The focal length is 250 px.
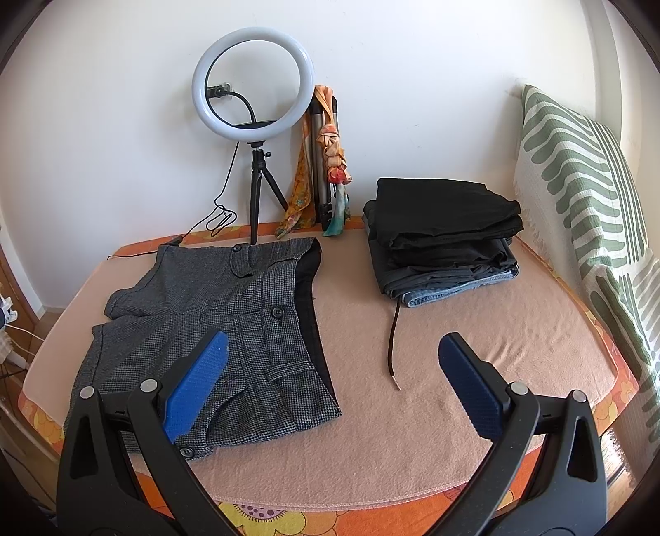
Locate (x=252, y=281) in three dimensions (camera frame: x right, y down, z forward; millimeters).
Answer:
(-112, 25, 366)

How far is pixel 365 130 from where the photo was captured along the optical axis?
532 mm

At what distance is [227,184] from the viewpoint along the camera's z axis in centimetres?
58.0

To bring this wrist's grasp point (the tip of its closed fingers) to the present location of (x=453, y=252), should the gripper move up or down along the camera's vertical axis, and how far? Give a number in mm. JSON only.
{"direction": "up", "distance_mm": 52}

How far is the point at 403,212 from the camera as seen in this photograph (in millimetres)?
392

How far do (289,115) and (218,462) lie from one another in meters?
0.553

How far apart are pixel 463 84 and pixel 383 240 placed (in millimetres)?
503

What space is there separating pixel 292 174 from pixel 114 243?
2.124 ft

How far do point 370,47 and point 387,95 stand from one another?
12.9 centimetres

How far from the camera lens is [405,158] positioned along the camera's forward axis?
22.47 inches

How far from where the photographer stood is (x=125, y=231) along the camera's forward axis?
618 millimetres

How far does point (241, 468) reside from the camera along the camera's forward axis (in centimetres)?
17.9

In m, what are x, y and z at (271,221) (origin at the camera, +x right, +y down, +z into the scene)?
(-0.147, -0.111, 0.641)

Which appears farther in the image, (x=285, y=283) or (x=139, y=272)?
(x=139, y=272)

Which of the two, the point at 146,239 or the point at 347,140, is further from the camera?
the point at 146,239

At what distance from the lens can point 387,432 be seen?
0.699 ft

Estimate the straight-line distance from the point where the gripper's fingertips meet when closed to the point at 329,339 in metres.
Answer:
0.205

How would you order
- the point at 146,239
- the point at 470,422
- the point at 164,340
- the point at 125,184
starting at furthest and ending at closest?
the point at 146,239 > the point at 125,184 > the point at 164,340 > the point at 470,422

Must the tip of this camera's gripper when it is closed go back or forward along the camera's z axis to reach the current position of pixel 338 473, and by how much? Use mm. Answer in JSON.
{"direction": "forward", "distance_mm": 50}

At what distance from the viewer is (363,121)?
52.0 centimetres

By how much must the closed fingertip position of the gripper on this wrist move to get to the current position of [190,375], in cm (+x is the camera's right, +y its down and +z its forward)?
(-4.8, 0.1, -5.7)

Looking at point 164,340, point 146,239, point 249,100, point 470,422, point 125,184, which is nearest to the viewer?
point 470,422

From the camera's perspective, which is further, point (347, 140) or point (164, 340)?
point (347, 140)

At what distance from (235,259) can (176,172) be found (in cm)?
32.2

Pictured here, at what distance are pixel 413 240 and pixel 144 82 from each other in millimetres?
723

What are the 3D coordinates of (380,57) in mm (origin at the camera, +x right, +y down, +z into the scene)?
(114, -466, 431)

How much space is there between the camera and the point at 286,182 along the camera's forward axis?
1.931ft
